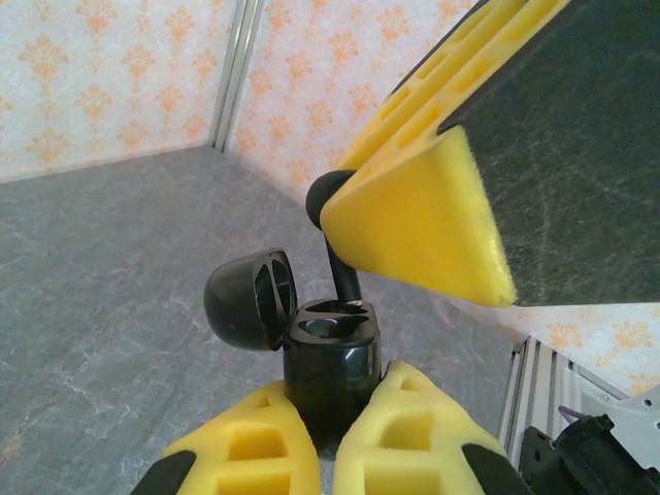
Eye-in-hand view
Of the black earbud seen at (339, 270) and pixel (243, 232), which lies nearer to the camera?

black earbud seen at (339, 270)

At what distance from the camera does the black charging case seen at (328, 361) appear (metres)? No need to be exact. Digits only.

0.08

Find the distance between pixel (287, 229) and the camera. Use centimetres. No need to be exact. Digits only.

70

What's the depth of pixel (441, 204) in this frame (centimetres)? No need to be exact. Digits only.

7

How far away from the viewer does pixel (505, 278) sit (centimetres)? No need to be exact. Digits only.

7

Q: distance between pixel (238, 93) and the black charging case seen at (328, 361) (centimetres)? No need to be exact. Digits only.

83

